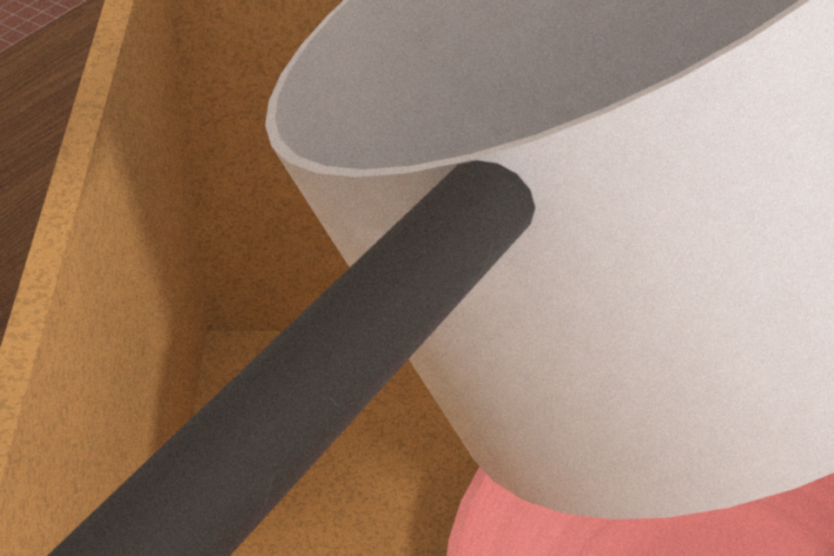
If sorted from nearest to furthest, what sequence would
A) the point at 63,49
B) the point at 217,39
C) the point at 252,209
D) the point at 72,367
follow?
the point at 72,367, the point at 217,39, the point at 252,209, the point at 63,49

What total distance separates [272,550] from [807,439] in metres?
0.320

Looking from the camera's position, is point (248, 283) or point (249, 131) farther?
point (248, 283)

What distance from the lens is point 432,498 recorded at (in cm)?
71.0

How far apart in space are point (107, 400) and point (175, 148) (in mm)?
167

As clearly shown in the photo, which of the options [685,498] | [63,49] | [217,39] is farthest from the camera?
[63,49]

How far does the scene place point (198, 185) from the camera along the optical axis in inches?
29.01

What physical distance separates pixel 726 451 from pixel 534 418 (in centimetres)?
4.9

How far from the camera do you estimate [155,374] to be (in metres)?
0.647

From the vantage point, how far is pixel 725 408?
413mm

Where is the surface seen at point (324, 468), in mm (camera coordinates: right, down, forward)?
(-39, 81, 723)

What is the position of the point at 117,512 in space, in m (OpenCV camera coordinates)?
(-0.048, 0.038, 0.274)

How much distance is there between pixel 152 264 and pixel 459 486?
16.6cm

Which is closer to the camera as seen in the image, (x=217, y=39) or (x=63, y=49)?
(x=217, y=39)

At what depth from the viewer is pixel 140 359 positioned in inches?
24.23

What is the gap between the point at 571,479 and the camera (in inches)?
17.59

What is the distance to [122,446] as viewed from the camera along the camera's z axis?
581 millimetres

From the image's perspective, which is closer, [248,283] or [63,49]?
[248,283]

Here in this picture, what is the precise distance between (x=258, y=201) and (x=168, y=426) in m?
0.115

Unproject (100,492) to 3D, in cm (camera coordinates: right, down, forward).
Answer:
(-10.1, 6.8, 54.4)

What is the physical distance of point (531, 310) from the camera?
0.409m

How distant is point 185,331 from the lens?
2.375 feet

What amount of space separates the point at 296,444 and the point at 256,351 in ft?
1.573
